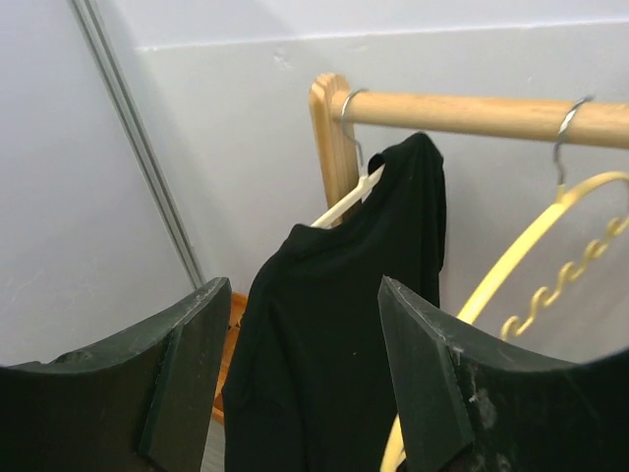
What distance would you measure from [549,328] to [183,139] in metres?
0.753

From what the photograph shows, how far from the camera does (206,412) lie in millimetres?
117

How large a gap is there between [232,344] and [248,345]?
0.595 metres

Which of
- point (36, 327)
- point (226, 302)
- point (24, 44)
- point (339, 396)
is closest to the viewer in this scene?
point (226, 302)

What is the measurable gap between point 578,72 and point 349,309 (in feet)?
1.208

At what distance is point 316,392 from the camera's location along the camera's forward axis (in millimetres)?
342

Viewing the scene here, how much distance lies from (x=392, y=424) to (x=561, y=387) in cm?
48.5

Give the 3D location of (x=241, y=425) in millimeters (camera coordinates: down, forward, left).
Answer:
(158, 327, 58)

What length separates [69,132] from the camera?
0.682m

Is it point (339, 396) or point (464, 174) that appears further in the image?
point (464, 174)

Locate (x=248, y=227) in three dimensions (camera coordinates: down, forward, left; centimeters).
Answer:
(-2.8, 83.9, 13.3)

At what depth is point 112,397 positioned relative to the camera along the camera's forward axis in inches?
2.46

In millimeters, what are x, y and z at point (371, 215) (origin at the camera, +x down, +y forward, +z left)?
(-25, 398, -64)

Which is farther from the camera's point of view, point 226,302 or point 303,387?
point 303,387

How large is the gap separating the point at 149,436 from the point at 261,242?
77.6 cm

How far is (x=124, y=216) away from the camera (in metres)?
0.807

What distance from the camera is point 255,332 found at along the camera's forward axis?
28.6cm

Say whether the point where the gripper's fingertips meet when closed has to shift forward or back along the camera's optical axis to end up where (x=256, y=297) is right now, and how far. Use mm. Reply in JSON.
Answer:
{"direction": "forward", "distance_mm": 133}

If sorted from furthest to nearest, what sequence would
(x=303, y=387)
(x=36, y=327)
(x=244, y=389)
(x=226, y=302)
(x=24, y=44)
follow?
(x=36, y=327) > (x=24, y=44) > (x=303, y=387) > (x=244, y=389) > (x=226, y=302)

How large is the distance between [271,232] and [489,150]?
1.479ft

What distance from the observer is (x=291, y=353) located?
311 mm

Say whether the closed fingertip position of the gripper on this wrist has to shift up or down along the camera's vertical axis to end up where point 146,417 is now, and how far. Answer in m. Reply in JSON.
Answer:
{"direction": "down", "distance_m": 0.017}

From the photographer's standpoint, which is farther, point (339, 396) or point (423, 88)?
point (423, 88)

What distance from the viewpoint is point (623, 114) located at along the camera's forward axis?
0.771ft

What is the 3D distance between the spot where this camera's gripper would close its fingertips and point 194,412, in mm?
61

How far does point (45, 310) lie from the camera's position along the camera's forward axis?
2.296ft

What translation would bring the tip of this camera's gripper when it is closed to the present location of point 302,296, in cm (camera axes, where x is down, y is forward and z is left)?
(2.8, 16.6, 0.4)
